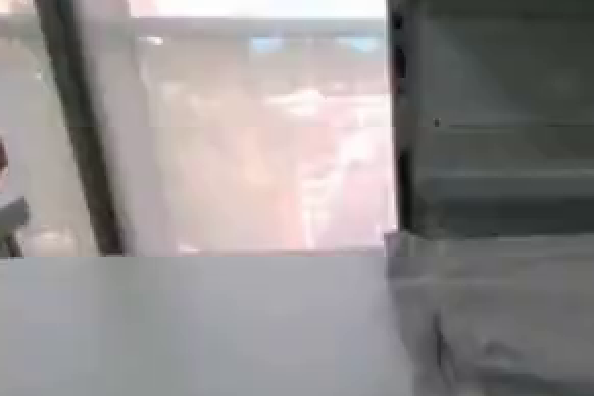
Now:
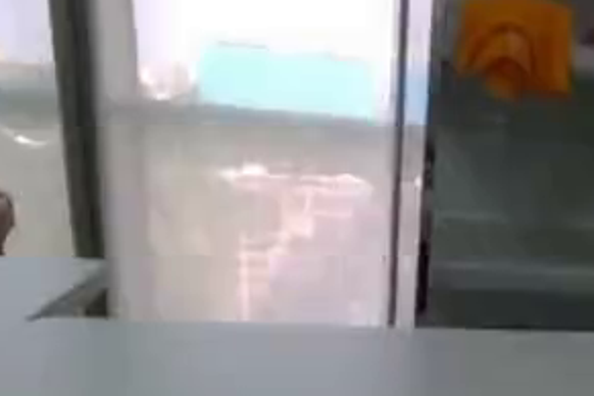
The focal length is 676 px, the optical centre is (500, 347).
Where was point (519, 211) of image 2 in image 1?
[534, 109]
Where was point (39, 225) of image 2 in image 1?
[45, 164]
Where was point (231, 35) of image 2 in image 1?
out of view
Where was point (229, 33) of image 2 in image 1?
out of view
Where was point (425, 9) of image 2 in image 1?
out of view
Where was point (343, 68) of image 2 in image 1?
out of view
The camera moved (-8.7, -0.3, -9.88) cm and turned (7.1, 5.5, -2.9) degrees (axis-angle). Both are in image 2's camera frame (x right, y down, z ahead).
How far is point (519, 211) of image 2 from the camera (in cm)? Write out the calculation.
Match in image 1: (534, 109)
Lens distortion: small
With the camera's turn undone = (534, 109) rotated by (-7.1, -5.5, 2.9) degrees = (478, 200)
Disparity in x = 478 − 519 = -41 px
Pixels from centre = 478 − 500 = -22 px
Depth = (focal length × move right − pixels from centre × move ahead) / disparity = (676 × (-8.7) − (-22) × (-9.88)) / (-41) = (-5881.2 − 217.36) / (-41) = -6098.56 / (-41) = 148.7 cm
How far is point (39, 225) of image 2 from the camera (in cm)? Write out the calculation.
Match in image 1: (45, 164)
Lens distortion: small
With the camera's turn undone = (45, 164) rotated by (-7.1, -5.5, 2.9) degrees = (-32, 216)
Disparity in x = -32 − 39 = -71 px
Pixels from centre = -32 − 500 = -532 px
Depth = (focal length × move right − pixels from centre × move ahead) / disparity = (676 × (-8.7) − (-532) × (-9.88)) / (-71) = (-5881.2 − 5256.16) / (-71) = -11137.36 / (-71) = 156.9 cm
